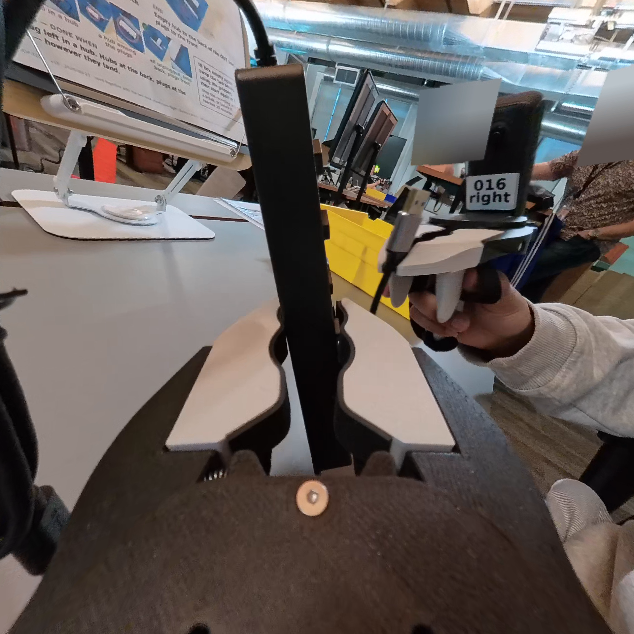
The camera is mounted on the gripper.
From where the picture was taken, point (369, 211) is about 3972 millimetres away.
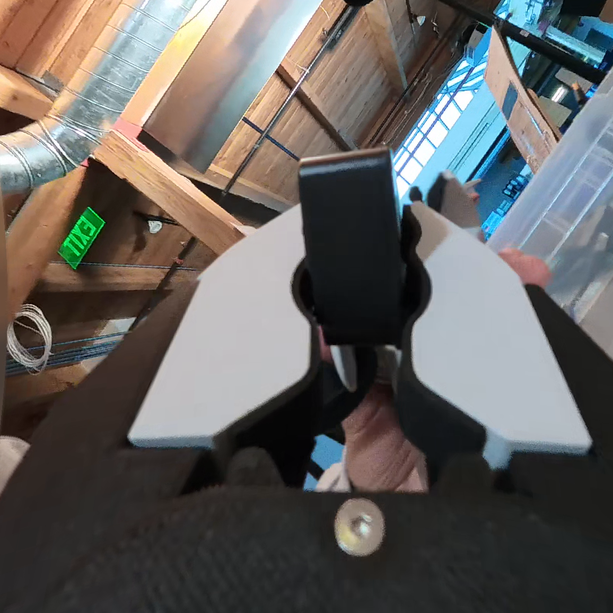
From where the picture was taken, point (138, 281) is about 4268 millimetres away.
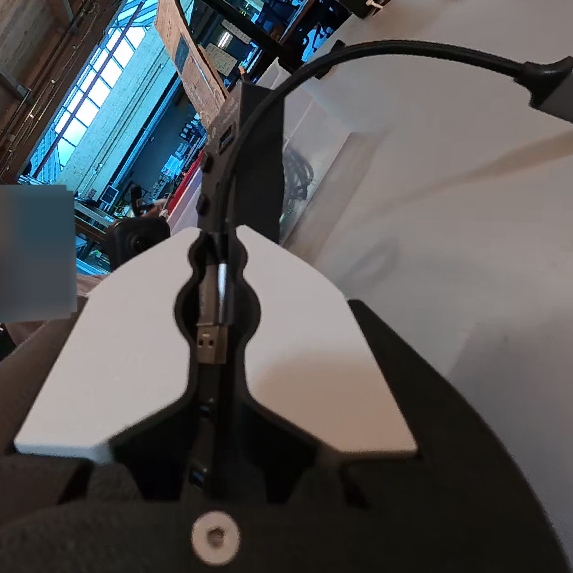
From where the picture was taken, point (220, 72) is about 3673 millimetres away.
